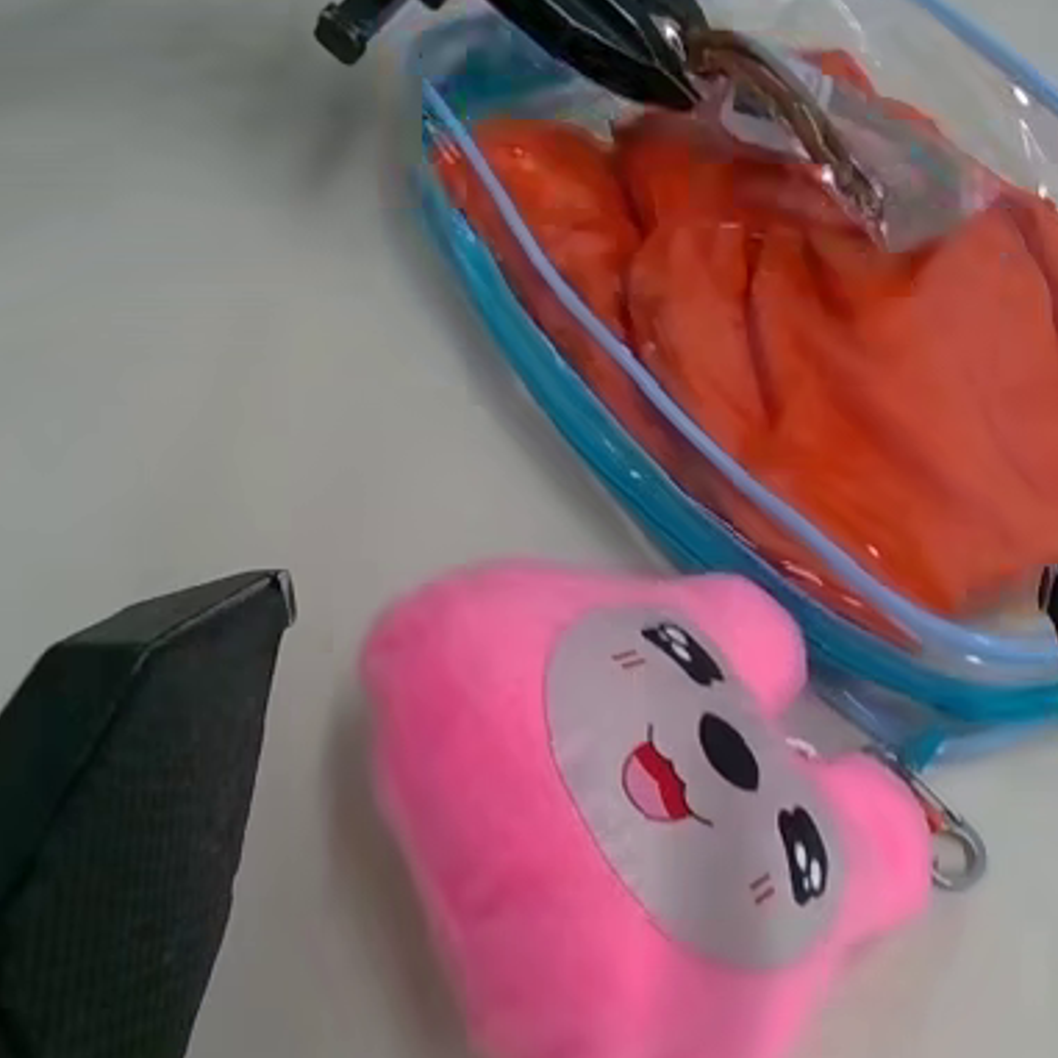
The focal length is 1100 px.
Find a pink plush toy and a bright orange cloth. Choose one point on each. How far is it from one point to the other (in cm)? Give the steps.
Pink plush toy: at (653, 878), depth ≈ 15.0 cm
Bright orange cloth: at (962, 401), depth ≈ 27.6 cm
Difference across the image ≈ 11.3 cm
Depth difference = 27.6 − 15.0 = 12.6 cm
Total distance = √(difference across the image² + depth difference²) = √(11.3² + 12.6²) = 16.9 cm
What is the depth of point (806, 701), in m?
0.241
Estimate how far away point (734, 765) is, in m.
0.165
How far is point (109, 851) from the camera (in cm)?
6.6
